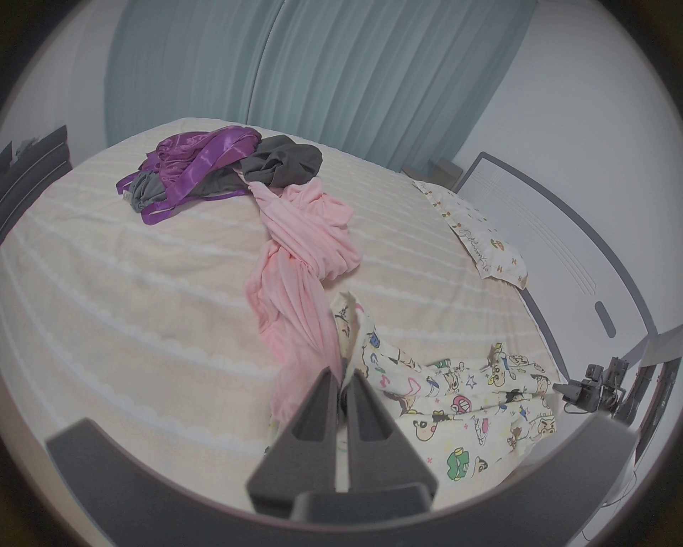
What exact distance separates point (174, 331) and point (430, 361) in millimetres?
353

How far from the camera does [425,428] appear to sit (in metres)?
0.169

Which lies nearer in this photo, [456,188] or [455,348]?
[455,348]

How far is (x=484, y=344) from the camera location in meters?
0.327

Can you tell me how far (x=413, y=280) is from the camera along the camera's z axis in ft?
1.224

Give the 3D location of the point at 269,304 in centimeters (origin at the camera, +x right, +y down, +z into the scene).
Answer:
(-7.8, 3.4, 19.5)

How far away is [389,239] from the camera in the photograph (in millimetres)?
447

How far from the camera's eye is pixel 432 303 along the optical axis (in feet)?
1.142

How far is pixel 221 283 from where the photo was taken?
0.219 m

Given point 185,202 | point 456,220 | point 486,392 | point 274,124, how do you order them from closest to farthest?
point 486,392, point 185,202, point 456,220, point 274,124

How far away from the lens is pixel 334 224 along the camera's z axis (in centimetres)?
32.8

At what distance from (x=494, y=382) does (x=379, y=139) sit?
155.0 centimetres

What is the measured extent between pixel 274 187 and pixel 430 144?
1.571 meters

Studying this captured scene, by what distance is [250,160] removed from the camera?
307mm

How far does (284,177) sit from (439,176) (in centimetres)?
147.5

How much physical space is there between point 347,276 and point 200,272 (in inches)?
8.79

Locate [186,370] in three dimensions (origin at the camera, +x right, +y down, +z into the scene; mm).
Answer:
(-157, 99, 142)

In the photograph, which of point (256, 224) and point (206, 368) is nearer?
point (206, 368)

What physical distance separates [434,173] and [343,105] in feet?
3.010

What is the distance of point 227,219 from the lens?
0.987 ft

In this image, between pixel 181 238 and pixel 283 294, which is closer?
pixel 283 294

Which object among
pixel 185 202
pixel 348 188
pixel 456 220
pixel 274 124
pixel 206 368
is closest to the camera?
pixel 206 368

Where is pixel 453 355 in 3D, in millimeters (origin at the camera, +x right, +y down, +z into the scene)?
(200, 146, 279)
